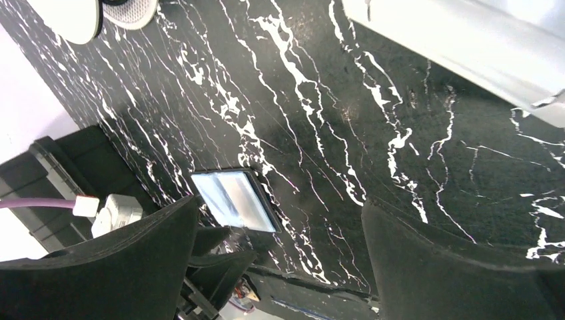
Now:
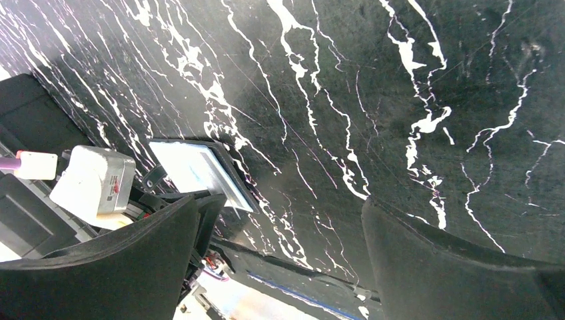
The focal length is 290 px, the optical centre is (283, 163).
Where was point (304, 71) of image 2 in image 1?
[312, 110]
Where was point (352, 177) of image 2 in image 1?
[353, 188]
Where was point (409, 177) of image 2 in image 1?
[394, 184]
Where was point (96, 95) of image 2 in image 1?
[150, 139]
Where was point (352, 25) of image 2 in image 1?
[341, 78]
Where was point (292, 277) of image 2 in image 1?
[313, 296]
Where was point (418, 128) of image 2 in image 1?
[393, 145]
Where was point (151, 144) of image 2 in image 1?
[193, 176]
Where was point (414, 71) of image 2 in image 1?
[383, 105]
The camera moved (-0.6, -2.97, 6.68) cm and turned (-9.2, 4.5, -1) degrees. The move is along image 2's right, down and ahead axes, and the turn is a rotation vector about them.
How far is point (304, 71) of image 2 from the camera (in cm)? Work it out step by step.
Match in image 1: (312, 110)
Lens distortion: small
Without the rotation = (312, 110) rotated by (9.2, -4.5, 1) degrees = (291, 61)
Shift in x = 291 - 304 = -13 px
Pixels from centre = 291 - 283 = 8 px
Depth = (focal length · move right - pixels from centre · move ahead) / shift = (290 · (-0.6) - 8 · 6.68) / (-13) = (-174 - 53.44) / (-13) = -227.44 / (-13) = 17.5 cm
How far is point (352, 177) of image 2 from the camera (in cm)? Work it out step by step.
Match in image 1: (353, 188)
Lens distortion: small
Without the rotation = (353, 188) rotated by (9.2, -4.5, 1) degrees = (329, 142)
Shift in y = 142 - 177 = -35 px
Pixels from centre = 142 - 163 = -21 px
Depth = (focal length · move down - pixels from centre · move ahead) / shift = (290 · (-2.97) - (-21) · 6.68) / (-35) = (-861.3 - (-140.28)) / (-35) = -721.02 / (-35) = 20.6 cm
